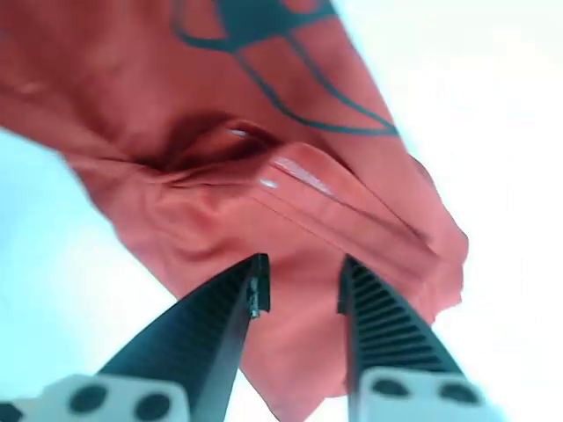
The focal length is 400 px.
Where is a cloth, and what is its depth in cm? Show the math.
Position in the image: (223, 127)
Endpoints: (128, 247), (348, 40)
Apparent size = √((348 − 128)² + (247 − 40)²) = 302 px
Real size ≈ 13.2 cm
Distance = focal length × real size / apparent size = 400 × 13.2 / 302 = 17.5 cm
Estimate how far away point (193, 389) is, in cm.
7.8
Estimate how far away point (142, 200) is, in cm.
17.2
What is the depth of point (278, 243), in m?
0.190
